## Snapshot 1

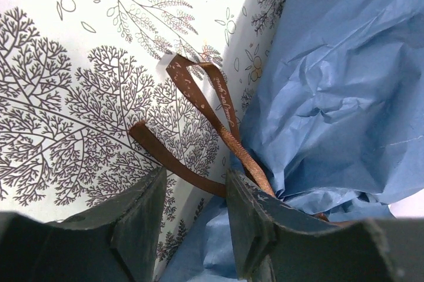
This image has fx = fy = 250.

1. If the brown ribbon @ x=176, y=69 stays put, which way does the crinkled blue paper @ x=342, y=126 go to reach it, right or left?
left
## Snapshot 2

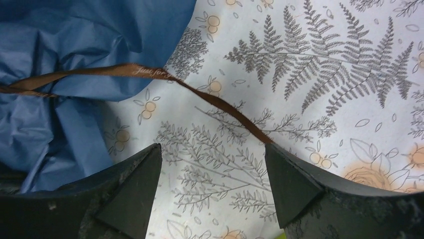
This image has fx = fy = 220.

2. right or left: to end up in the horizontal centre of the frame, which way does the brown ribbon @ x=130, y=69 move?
right
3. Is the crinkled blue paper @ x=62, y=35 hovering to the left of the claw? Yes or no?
Yes.
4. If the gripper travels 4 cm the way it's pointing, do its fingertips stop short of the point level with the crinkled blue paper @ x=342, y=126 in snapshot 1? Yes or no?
No.
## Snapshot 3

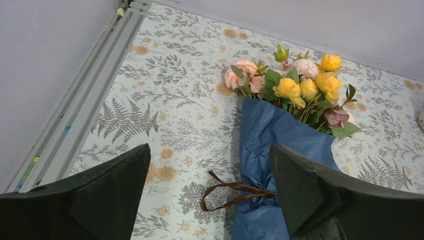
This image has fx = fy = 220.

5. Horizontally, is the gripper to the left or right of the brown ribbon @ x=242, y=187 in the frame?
left
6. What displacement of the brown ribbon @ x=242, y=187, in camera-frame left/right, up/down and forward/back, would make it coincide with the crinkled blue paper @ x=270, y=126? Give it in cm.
5.6 right; 10.6 up; 2.6 forward
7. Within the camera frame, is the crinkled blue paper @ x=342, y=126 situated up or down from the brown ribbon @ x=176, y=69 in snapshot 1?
down
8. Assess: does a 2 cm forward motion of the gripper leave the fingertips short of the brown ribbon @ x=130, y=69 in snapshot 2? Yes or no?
Yes.
